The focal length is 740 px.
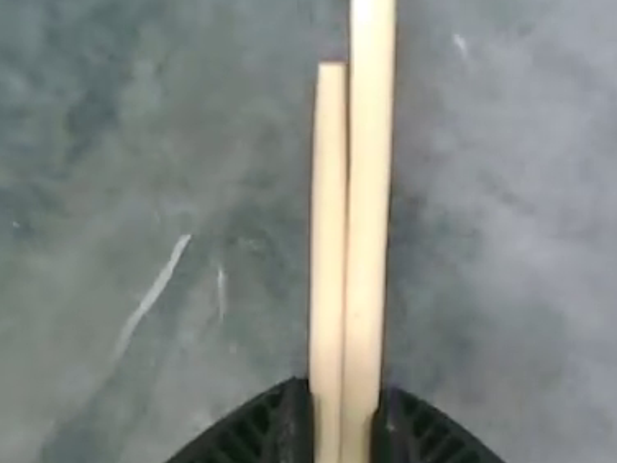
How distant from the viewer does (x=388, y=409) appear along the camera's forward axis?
0.389ft

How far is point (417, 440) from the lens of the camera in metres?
0.110

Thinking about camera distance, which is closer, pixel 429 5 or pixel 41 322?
pixel 429 5

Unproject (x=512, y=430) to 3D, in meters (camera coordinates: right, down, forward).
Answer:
(0.037, 0.037, 0.131)

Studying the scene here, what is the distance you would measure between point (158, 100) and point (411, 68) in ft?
0.127

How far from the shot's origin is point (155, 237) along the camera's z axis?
0.125 meters

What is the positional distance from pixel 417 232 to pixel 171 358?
0.049 meters

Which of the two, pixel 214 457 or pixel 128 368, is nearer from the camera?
pixel 214 457

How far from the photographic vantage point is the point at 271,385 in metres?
0.132

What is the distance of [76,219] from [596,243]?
0.279 feet

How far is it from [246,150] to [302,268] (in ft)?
0.070

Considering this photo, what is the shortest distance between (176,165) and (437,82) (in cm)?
4.3

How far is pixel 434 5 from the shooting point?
0.361 ft

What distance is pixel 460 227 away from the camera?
0.394ft

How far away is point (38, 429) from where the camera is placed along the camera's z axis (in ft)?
0.454

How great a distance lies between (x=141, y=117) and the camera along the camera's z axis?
0.119 m

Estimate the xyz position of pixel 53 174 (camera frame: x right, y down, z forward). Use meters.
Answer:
(-0.040, -0.009, 0.123)

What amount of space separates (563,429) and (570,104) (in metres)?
0.059

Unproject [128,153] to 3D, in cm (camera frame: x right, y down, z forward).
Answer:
(-2.8, -1.2, 12.1)

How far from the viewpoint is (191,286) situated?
0.418 ft

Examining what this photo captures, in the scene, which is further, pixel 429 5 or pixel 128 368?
pixel 128 368
